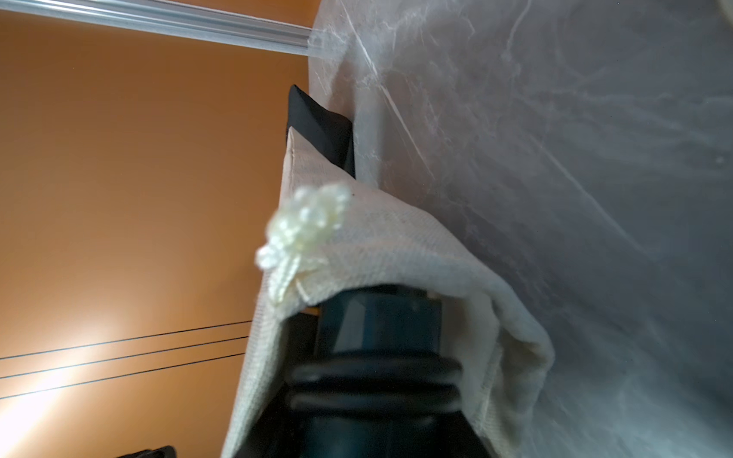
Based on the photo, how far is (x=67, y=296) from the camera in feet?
1.896

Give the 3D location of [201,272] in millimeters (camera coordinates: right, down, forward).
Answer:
(-380, 93, 659)

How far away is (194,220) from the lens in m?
0.646

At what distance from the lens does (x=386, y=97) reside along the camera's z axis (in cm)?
28.0

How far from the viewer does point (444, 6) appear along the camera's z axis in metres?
0.192

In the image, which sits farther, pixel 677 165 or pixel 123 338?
pixel 123 338

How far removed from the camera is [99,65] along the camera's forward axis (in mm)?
568

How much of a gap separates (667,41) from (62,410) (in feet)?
3.183

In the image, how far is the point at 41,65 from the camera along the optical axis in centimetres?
53.8

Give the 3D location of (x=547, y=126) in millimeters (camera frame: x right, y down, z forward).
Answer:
(81, -43, 130)

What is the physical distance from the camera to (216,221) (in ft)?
2.173

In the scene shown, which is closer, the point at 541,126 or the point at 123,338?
the point at 541,126

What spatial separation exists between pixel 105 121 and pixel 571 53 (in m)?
0.779

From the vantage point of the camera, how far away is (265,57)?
671 mm

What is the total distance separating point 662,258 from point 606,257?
16mm

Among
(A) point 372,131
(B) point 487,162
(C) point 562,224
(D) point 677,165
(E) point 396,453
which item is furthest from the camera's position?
(A) point 372,131

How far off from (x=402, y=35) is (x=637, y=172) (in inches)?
8.19

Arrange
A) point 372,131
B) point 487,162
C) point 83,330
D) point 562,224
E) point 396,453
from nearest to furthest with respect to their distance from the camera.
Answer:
point 396,453 → point 562,224 → point 487,162 → point 372,131 → point 83,330

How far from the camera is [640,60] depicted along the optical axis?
0.321 ft

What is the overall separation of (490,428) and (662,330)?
0.085 metres

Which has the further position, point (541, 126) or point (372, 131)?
point (372, 131)

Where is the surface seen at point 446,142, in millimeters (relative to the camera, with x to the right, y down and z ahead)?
(54, -55, 198)

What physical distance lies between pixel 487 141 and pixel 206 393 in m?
0.802
